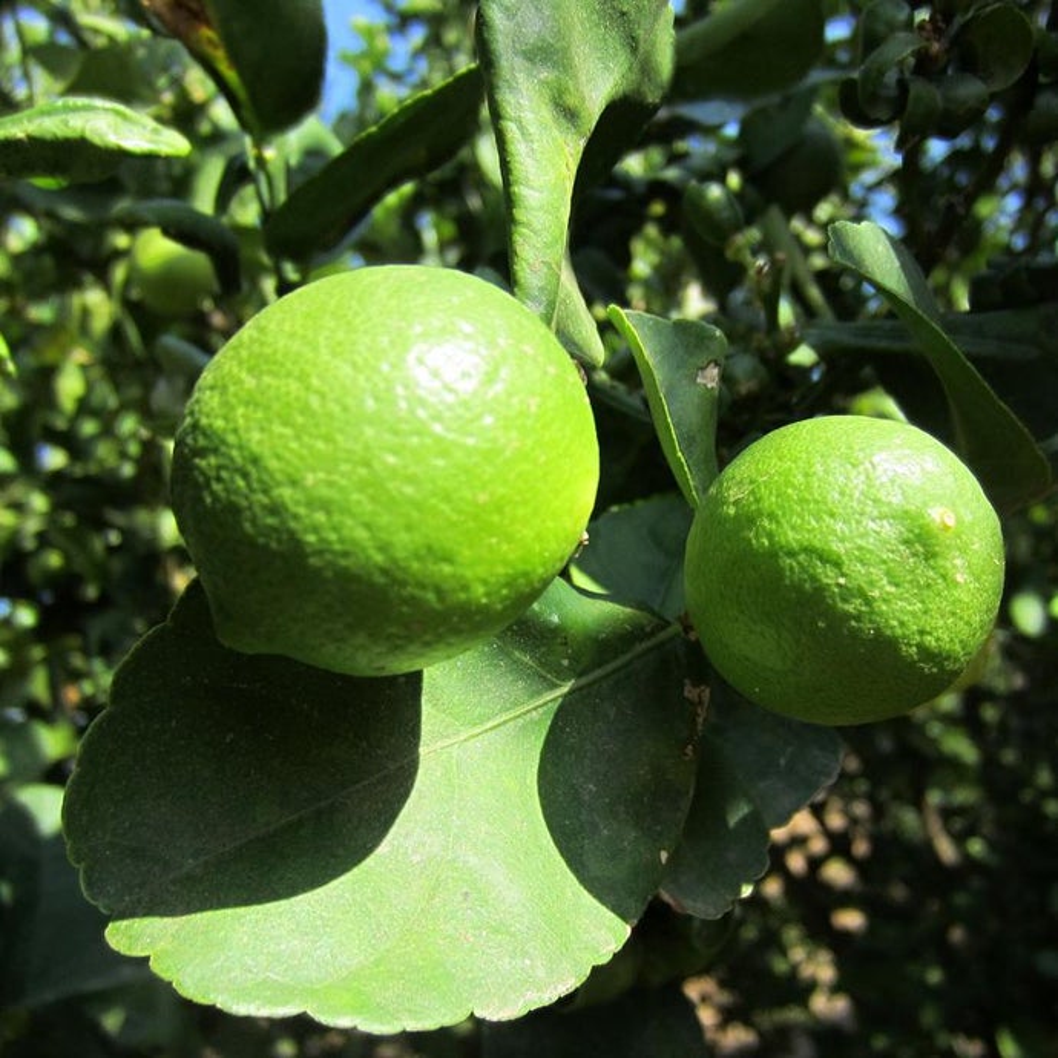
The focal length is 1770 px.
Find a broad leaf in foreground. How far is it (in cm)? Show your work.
Location: (387, 816)
Edge pixels: (69, 848), (690, 784)
Apparent size = √((690 - 69)² + (848 - 784)²) = 624 px
Real size ≈ 8.7 cm
Depth = focal length × real size / apparent size = 1770 × 8.7 / 624 = 24.7 cm
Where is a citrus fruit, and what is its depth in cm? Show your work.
Location: (384, 471)
Edge pixels: (206, 591), (561, 348)
Apparent size = √((561 - 206)² + (591 - 348)²) = 430 px
Real size ≈ 5.4 cm
Depth = focal length × real size / apparent size = 1770 × 5.4 / 430 = 22.2 cm
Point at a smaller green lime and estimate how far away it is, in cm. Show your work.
Location: (845, 569)
Edge pixels: (695, 624), (995, 514)
Apparent size = √((995 - 695)² + (624 - 514)²) = 320 px
Real size ≈ 4.5 cm
Depth = focal length × real size / apparent size = 1770 × 4.5 / 320 = 24.9 cm
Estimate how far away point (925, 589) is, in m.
0.24
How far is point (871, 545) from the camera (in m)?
0.24
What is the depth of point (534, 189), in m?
0.24
